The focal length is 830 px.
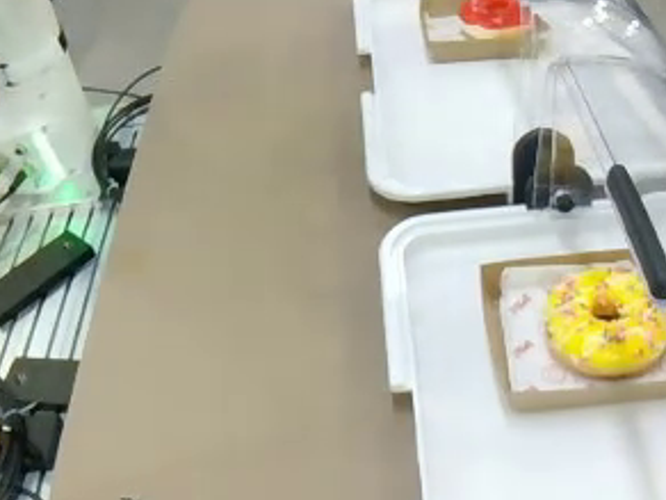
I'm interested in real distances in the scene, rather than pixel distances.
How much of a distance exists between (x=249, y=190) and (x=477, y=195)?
22.2cm

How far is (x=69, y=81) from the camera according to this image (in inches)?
41.54

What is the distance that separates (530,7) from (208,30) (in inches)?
22.01

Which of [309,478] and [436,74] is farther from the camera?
[436,74]

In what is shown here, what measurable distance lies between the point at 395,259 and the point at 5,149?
643 mm

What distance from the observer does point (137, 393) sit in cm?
62.6

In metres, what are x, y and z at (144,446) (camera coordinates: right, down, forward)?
(-0.139, 0.143, 0.586)

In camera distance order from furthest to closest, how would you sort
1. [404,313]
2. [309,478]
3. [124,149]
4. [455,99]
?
[124,149]
[455,99]
[404,313]
[309,478]

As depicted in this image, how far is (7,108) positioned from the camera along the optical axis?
1027mm

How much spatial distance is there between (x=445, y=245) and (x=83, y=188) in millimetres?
588

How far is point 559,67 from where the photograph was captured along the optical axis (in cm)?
56.7

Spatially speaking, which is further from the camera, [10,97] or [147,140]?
[10,97]

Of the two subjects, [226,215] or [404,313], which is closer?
[404,313]

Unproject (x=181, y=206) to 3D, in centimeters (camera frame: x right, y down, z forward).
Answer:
(-14.7, -4.3, 79.6)

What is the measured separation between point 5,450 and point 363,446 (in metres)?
0.401

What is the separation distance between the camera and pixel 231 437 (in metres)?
0.583

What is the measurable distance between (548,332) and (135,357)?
0.325 m

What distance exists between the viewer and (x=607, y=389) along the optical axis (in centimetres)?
54.7

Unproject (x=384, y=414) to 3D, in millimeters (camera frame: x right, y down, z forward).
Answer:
(37, 117, 580)

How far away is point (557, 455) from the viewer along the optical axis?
0.526m

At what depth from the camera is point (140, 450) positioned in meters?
0.585

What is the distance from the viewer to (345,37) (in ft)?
3.298

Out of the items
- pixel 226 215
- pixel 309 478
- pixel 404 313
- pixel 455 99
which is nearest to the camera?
pixel 309 478
